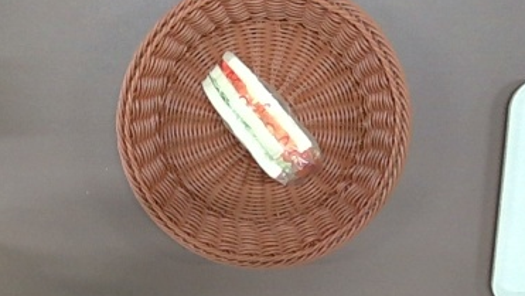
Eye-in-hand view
The sandwich less wide than 4 inches? Format: JSON
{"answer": true}
Distance of the basket from the lens, in inches? Format: JSON
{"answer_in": 23.9}
